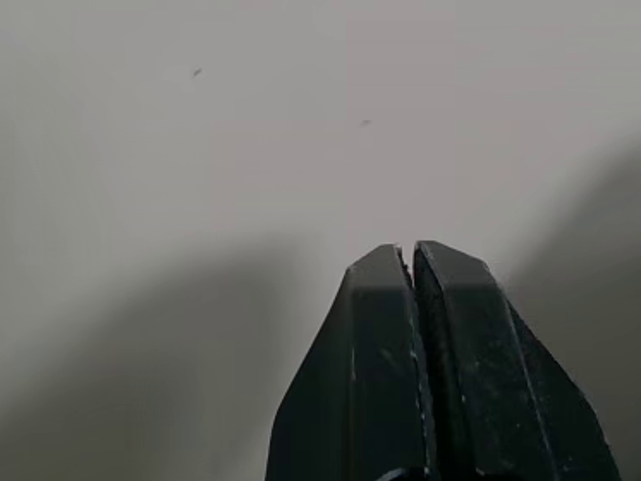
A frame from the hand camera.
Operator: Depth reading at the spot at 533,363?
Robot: 2.7 in
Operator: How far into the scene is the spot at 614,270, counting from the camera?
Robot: 5.1 in
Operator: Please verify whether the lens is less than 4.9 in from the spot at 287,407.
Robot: yes
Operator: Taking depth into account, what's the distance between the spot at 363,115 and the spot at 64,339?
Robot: 2.8 in
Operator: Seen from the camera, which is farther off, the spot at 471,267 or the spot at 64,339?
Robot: the spot at 64,339
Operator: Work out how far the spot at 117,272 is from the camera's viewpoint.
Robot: 4.7 in
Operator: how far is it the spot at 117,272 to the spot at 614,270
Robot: 3.6 in
